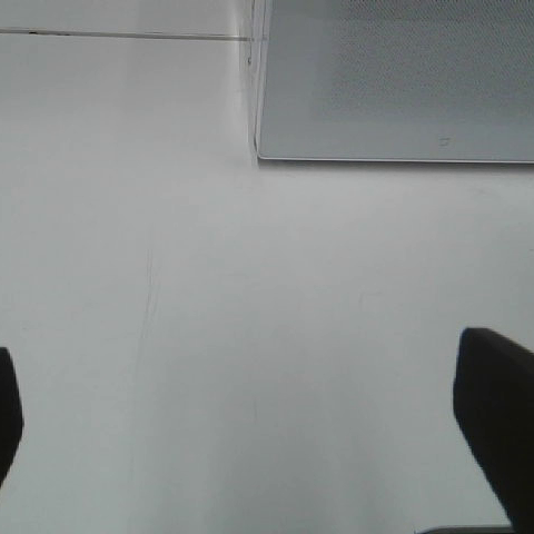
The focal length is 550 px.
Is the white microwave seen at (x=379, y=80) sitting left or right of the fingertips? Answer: right
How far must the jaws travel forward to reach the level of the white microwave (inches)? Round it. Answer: 16
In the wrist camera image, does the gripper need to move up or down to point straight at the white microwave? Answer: up
